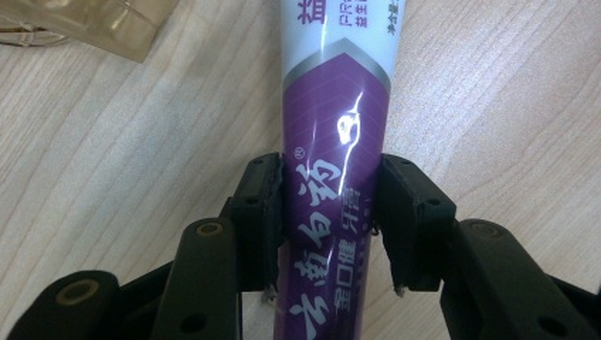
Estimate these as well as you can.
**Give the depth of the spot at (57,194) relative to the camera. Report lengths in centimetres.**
11.4cm

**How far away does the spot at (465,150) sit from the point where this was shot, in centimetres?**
11.1cm

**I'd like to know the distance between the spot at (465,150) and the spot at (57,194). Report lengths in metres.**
0.151m

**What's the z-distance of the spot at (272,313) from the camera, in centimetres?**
12.0cm

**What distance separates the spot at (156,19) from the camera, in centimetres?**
8.3cm

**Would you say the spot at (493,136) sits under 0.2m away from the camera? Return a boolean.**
true

